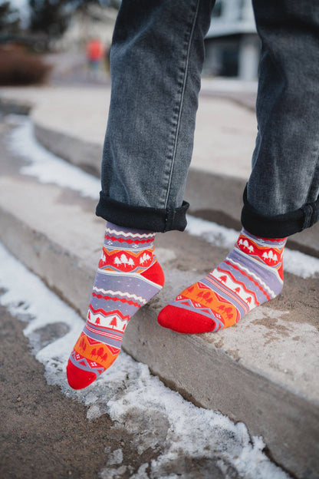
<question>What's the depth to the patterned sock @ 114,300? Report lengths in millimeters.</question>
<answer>Approx. 980 mm.</answer>
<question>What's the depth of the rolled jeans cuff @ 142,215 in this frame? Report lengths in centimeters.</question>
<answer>Approx. 94.9 cm.</answer>
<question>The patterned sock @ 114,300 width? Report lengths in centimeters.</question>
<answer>Approx. 8.6 cm.</answer>
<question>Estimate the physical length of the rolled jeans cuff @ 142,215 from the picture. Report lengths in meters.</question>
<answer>Approx. 0.159 m.</answer>
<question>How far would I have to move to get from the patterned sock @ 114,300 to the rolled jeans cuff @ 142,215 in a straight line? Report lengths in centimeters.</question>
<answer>Approx. 16.2 cm.</answer>
